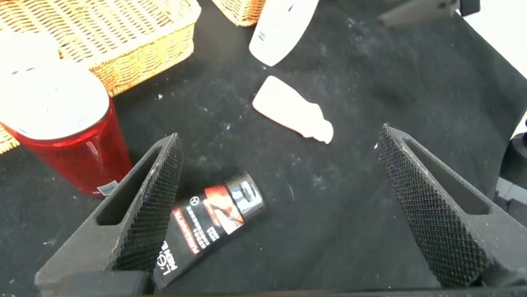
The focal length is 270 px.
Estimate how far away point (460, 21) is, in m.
0.620
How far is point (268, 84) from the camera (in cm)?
35.7
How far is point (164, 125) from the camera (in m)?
0.317
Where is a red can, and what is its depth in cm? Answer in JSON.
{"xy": [59, 118], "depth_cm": 14.6}
